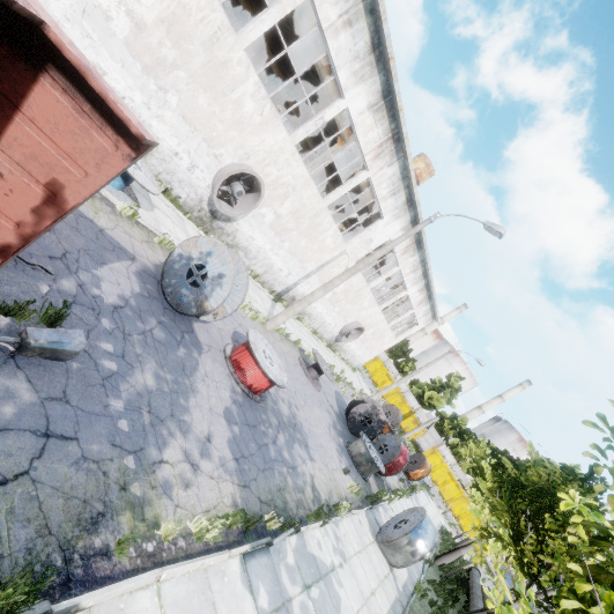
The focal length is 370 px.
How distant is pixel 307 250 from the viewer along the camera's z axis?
20927 millimetres

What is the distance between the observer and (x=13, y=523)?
3.54 meters

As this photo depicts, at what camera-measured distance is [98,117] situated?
3.67 m

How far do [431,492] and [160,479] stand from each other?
39.6 meters

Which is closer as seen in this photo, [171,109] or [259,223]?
[171,109]

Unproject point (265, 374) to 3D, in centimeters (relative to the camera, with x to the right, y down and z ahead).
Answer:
(-117, 188, 1023)

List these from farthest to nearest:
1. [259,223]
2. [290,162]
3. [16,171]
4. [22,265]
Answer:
1. [259,223]
2. [290,162]
3. [22,265]
4. [16,171]

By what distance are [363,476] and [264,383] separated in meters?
8.90

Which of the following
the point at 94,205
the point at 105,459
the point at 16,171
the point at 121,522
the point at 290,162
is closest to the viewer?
the point at 16,171

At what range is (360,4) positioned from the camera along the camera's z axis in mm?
12569

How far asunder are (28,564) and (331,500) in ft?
31.2

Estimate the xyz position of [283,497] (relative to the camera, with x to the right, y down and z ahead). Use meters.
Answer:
(-0.57, 4.63, 8.84)

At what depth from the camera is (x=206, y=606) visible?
4.99m

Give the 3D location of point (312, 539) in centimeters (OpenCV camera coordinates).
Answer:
(13, 569, 890)

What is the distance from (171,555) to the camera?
4974 mm

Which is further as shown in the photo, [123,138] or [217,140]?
[217,140]

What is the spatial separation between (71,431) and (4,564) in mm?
1642

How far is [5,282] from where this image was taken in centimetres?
515

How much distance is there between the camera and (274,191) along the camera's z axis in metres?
16.9

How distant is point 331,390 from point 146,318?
15.5 meters

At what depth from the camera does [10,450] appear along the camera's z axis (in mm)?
3925

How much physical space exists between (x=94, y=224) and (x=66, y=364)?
4.34 meters

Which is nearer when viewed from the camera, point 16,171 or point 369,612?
point 16,171
